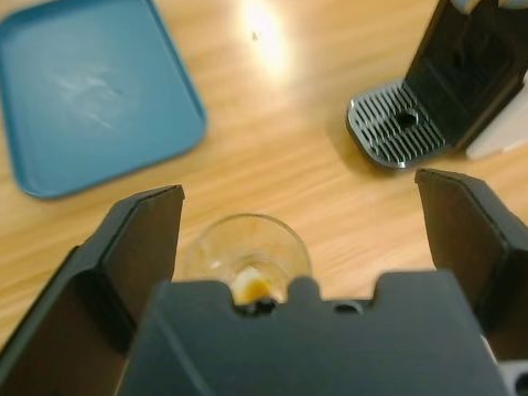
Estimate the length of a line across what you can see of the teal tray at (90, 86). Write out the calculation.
Physical span ≈ 17.1 cm
Opposite edges: (3, 118), (177, 53)
Span in pixels = √((177 − 3)² + (118 − 53)²) = 186 px
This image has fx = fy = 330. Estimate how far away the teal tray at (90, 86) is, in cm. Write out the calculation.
Distance = focal length × physical span / span in pixels = 330 × 17.1 / 186 = 30.3 cm
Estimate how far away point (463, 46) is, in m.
0.236
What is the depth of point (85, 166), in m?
0.288
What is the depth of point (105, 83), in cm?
32.1
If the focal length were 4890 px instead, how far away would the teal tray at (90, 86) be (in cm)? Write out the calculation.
Distance = focal length × physical span / span in pixels = 4890 × 17.1 / 186 = 449.6 cm
